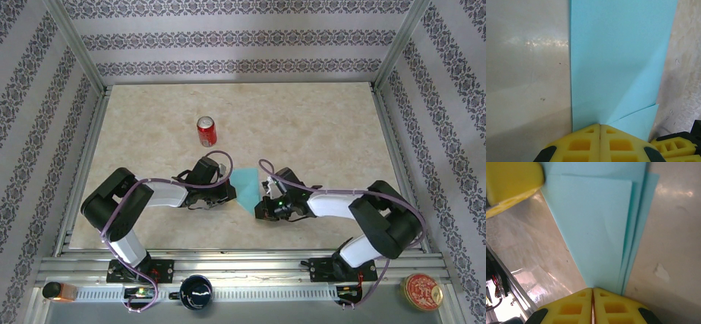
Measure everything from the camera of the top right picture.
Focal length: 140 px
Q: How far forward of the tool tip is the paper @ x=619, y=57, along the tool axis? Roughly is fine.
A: approximately 0.02 m
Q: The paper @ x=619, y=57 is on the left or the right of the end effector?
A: right
